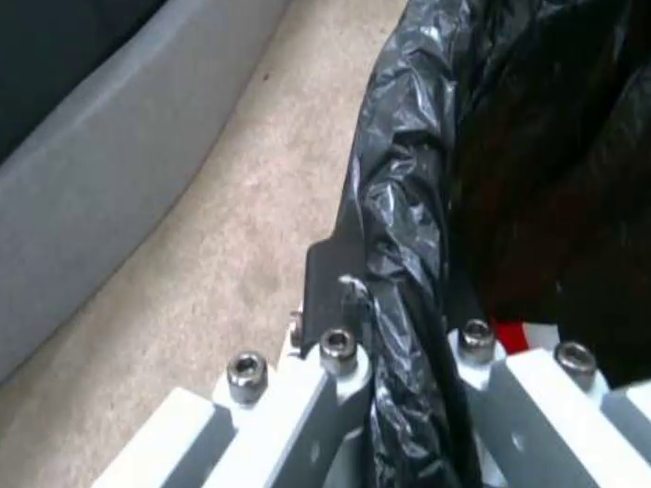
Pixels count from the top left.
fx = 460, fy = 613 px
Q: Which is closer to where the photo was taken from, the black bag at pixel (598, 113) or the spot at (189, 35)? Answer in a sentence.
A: In the comparison between the black bag at pixel (598, 113) and the spot at (189, 35), the closer to the camera is the black bag at pixel (598, 113).
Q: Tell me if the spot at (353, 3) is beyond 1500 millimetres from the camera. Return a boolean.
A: false
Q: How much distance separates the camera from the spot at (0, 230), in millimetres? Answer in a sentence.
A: Looking through the camera, the spot at (0, 230) is about 431 millimetres away.
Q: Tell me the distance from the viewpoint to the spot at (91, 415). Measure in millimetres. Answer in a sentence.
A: In camera coordinates, the spot at (91, 415) has a depth of 435 millimetres.
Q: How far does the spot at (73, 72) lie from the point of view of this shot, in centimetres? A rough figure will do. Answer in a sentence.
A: In camera coordinates, the spot at (73, 72) has a depth of 48 centimetres.
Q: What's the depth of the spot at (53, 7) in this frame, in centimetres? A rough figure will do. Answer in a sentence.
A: The spot at (53, 7) appears at a camera distance of 45 centimetres.
